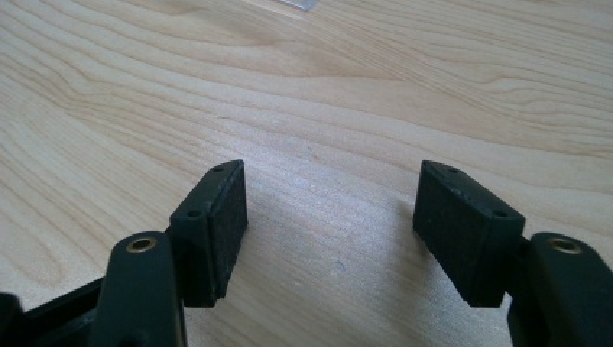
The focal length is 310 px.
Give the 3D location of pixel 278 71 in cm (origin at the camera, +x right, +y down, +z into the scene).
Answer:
(-1.1, -4.6, 14.1)

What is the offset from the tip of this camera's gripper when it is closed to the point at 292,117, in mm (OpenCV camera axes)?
(-13, -27, 19)

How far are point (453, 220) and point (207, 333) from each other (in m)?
0.075

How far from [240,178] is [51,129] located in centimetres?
9.5

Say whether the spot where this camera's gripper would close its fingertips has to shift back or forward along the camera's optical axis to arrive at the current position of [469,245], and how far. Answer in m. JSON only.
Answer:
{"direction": "back", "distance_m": 0.042}

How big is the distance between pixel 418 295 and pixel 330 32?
0.410ft

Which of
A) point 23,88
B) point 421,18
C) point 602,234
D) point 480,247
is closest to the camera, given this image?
point 480,247

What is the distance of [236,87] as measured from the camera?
137mm

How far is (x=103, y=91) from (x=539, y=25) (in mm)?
214

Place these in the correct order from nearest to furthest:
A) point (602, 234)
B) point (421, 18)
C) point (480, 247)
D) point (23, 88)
point (480, 247) → point (602, 234) → point (23, 88) → point (421, 18)

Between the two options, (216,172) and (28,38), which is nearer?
(216,172)

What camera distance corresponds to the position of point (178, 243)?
0.065 m

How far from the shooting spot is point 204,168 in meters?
0.117

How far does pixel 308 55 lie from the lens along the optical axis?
0.147m

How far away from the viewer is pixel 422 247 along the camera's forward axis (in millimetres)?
103

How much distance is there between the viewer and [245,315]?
9.3cm

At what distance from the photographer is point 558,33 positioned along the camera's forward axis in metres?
0.155

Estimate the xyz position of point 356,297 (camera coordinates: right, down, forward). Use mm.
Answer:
(16, 38, 95)

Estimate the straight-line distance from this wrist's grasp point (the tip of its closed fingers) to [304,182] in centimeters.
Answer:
0.9

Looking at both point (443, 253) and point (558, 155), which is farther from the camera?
point (558, 155)

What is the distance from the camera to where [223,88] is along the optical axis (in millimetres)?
136

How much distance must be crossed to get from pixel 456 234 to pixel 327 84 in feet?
0.288

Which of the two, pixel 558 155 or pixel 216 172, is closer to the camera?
pixel 216 172

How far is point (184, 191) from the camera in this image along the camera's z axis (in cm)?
11.2

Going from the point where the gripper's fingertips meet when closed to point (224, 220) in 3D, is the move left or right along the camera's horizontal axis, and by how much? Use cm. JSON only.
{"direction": "left", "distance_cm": 2.7}

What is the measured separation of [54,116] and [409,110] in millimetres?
149

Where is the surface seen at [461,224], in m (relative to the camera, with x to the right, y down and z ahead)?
(0.036, 0.012, 0.071)
